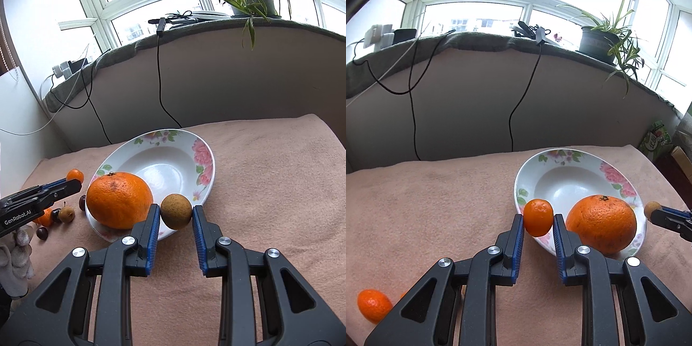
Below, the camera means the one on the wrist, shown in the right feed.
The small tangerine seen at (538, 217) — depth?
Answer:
~11.1cm
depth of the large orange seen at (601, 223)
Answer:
~12.4cm
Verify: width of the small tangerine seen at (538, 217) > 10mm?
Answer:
Yes
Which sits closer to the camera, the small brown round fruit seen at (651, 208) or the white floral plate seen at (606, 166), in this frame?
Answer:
The small brown round fruit
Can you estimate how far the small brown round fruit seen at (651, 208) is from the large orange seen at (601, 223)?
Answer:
~8.7cm
